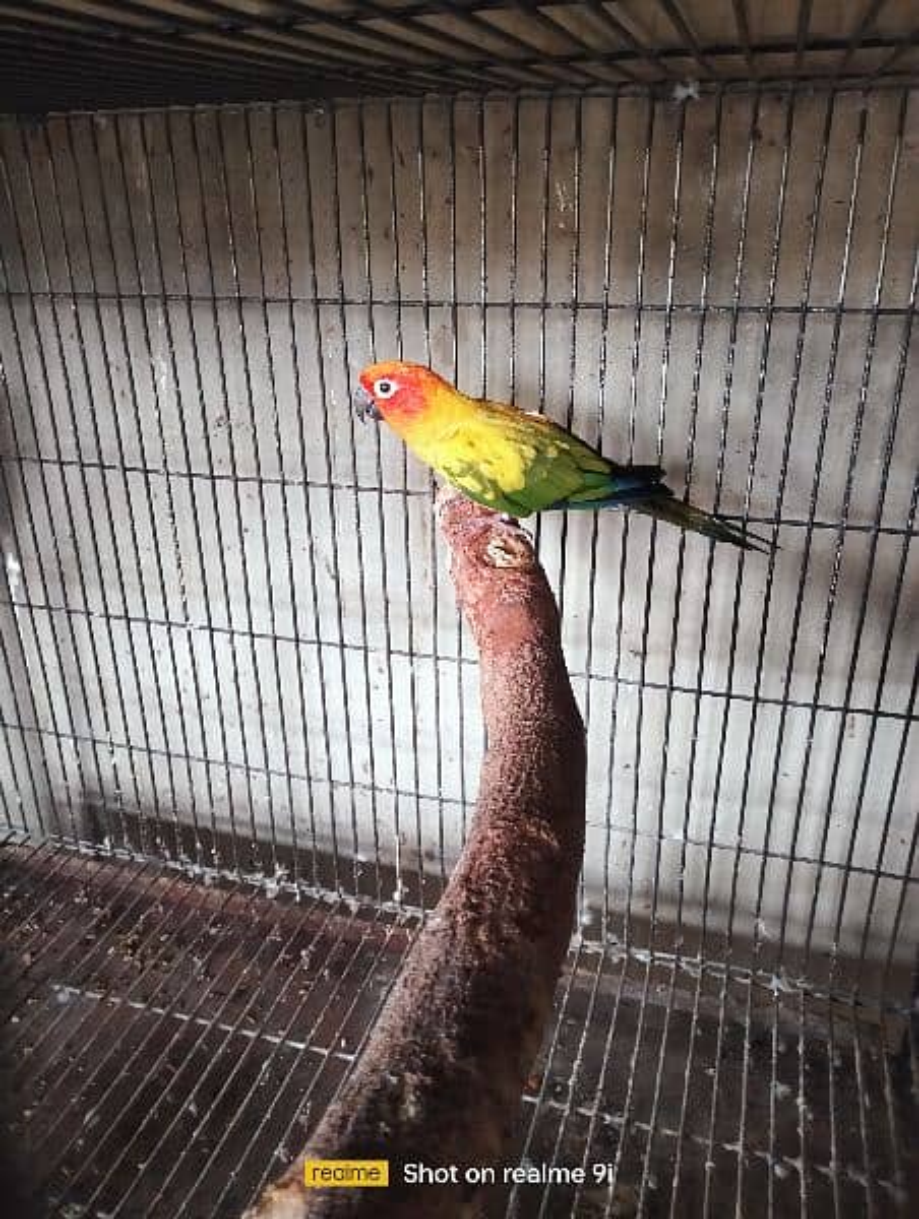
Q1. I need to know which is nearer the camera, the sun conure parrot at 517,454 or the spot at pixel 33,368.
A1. The sun conure parrot at 517,454

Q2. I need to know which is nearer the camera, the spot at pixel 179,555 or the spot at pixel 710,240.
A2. The spot at pixel 710,240

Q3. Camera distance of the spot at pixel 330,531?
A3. Around 103.7 centimetres

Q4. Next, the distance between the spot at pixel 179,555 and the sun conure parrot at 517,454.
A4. Around 41.1 centimetres

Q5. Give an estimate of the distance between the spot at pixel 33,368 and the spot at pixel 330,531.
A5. Around 28.3 centimetres

